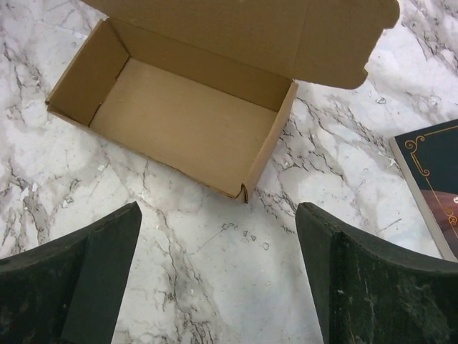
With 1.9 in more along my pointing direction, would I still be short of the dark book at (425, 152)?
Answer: Yes.
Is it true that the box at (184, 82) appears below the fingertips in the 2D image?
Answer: No.
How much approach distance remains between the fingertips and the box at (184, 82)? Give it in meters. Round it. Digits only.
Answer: 0.17
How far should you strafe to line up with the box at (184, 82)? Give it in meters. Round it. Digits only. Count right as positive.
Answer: -0.04
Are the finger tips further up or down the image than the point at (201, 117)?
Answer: Down.
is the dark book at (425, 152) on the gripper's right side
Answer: Yes.
